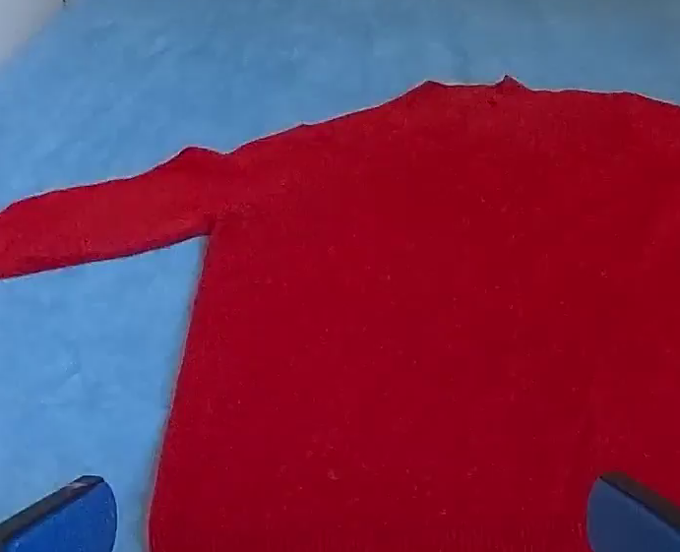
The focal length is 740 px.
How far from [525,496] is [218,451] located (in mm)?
172

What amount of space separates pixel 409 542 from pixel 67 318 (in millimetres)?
323

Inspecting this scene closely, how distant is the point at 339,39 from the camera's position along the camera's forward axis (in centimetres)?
91.2

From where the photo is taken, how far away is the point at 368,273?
0.517m

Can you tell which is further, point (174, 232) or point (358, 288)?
point (174, 232)

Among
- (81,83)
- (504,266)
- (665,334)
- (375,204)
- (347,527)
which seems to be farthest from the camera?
(81,83)

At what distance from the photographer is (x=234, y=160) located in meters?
0.682

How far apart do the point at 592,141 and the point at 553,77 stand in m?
0.160

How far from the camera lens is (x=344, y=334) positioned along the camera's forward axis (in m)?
0.469

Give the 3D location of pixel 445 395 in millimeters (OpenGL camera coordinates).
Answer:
(61, -68, -414)

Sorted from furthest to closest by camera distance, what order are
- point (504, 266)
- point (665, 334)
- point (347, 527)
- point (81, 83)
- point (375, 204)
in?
1. point (81, 83)
2. point (375, 204)
3. point (504, 266)
4. point (665, 334)
5. point (347, 527)

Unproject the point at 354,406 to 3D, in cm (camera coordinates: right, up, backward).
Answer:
(0.8, -7.5, -41.6)

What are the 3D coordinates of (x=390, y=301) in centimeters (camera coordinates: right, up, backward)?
(3.3, -1.7, -48.7)

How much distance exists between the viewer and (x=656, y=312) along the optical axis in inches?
17.39

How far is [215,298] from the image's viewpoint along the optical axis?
1.698 ft

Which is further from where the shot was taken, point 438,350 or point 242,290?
point 242,290

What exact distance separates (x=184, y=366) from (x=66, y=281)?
16.6 centimetres

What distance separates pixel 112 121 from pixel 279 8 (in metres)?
0.370

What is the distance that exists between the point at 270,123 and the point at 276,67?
0.508ft

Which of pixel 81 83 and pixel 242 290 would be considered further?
pixel 81 83

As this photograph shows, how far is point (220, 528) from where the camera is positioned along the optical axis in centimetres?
36.0

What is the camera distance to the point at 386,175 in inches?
24.34

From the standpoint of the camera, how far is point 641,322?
1.437ft
